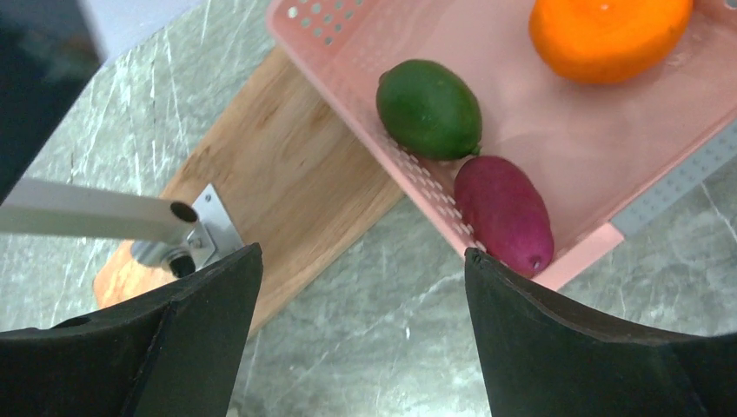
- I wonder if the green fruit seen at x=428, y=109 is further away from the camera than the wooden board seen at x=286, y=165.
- No
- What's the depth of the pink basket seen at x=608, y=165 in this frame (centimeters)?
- The camera is 25.0 cm from the pink basket seen at x=608, y=165.
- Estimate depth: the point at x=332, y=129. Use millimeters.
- The camera is 349 mm from the point at x=332, y=129.
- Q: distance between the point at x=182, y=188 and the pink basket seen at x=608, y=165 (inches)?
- Roughly 17.0 in.
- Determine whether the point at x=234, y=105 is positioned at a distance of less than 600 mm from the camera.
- Yes
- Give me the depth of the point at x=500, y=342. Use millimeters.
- It's roughly 104 mm from the lens.
